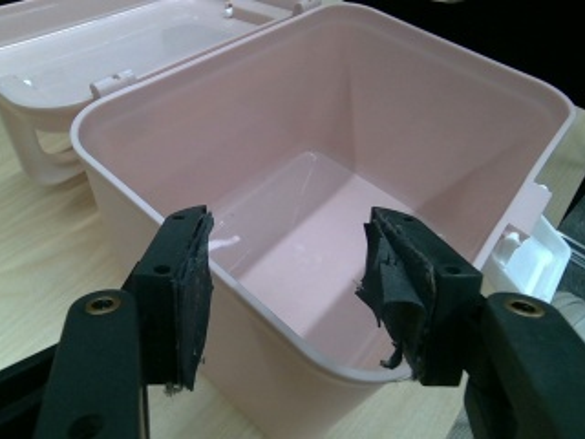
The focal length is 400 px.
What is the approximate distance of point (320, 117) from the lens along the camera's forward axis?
32.1cm

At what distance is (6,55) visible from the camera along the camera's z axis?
9.85 inches

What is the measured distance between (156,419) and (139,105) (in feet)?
0.530

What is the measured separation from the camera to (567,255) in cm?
18.2

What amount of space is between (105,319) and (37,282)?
0.718 feet

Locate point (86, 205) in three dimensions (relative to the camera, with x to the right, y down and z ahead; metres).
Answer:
(-0.153, -0.010, 0.282)

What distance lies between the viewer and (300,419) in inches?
6.33

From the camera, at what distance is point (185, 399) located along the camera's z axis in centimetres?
21.2

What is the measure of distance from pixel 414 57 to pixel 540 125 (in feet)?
0.280

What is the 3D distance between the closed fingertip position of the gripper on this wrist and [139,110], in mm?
116

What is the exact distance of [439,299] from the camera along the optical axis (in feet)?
0.251

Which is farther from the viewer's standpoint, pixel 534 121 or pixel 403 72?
pixel 403 72

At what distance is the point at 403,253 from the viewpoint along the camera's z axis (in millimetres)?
92

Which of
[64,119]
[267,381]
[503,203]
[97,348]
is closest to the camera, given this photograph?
[97,348]

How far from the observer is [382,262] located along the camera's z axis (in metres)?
0.095

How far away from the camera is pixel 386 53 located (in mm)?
275

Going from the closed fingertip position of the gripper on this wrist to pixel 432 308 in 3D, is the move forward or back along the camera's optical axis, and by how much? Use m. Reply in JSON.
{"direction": "back", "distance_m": 0.036}

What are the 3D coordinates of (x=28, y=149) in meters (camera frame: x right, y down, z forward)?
(-0.162, -0.043, 0.228)

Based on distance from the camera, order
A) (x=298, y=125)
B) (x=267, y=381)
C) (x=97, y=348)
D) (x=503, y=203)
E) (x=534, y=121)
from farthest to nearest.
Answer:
(x=298, y=125) → (x=503, y=203) → (x=534, y=121) → (x=267, y=381) → (x=97, y=348)

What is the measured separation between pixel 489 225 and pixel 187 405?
23.2cm

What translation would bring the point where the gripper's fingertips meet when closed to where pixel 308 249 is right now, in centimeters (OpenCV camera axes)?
(1.2, 1.4, 17.5)

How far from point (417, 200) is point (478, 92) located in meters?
0.094

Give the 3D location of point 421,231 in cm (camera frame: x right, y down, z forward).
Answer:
(3.0, 0.3, 9.5)

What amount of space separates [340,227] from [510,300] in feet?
0.767

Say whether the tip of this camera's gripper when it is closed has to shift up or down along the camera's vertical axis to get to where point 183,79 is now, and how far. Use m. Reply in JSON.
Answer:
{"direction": "up", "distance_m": 0.078}

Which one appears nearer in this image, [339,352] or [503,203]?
[339,352]

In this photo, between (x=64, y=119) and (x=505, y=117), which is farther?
(x=505, y=117)
